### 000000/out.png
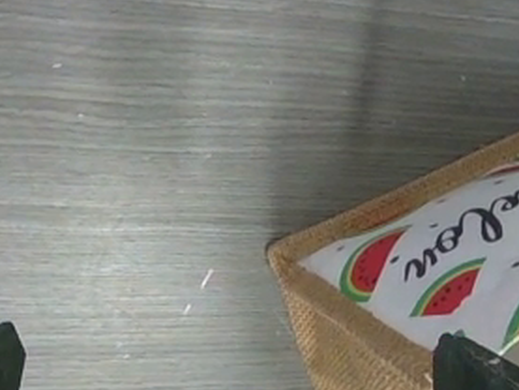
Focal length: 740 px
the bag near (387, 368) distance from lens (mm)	245
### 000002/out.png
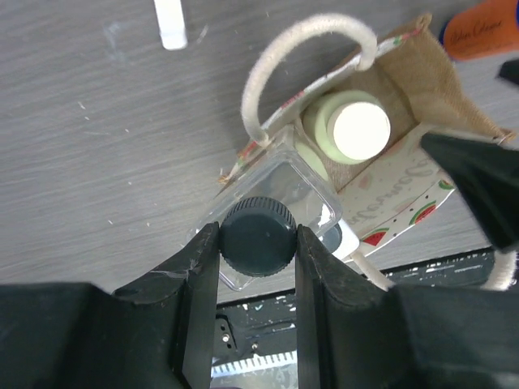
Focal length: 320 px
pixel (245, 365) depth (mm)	531
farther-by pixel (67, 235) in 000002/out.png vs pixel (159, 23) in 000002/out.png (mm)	106
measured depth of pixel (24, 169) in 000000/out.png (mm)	311
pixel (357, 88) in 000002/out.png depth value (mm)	399
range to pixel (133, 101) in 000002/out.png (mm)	420
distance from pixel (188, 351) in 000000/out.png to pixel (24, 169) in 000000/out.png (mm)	115
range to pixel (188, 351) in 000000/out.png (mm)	350
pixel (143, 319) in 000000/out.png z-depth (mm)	341
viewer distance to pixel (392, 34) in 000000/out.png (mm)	346
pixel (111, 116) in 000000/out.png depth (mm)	317
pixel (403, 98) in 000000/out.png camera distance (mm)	355
